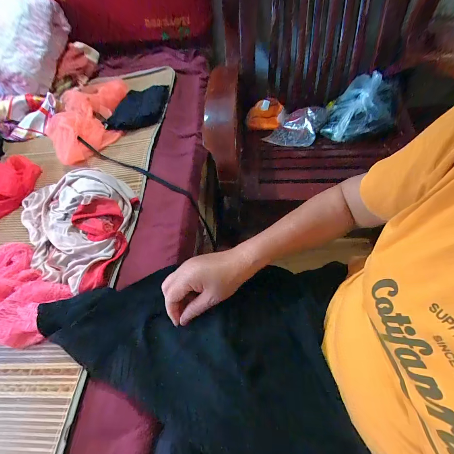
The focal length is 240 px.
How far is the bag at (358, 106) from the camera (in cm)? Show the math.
Opposite edges: (328, 107), (396, 107)
Real size: about 21.2 cm
Size in the image = 396 - 328 = 68 px
Distance from the camera = focal length * real size / size in the image = 240 * 21.2 / 68 = 74.8 cm
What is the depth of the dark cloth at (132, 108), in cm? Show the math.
Opposite edges: (106, 128), (168, 87)
Real size: about 21.7 cm
Size in the image = sqrt((168 - 106)^2 + (128 - 87)^2) = 74 px
Distance from the camera = focal length * real size / size in the image = 240 * 21.7 / 74 = 70.4 cm
